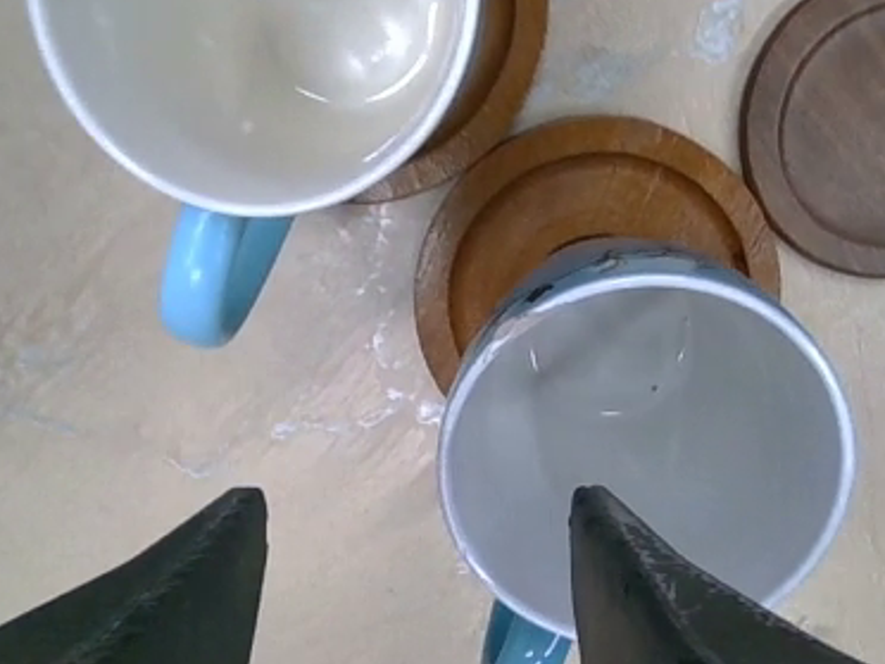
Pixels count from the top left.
Question: Stitching this image onto the right end of a panorama, would the blue cup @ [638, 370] sit nearer the stitch line than the far edge?
Answer: no

Question: Where would you grab the blue cup, its left or right side, to pull it in toward the middle of the image?
Answer: left

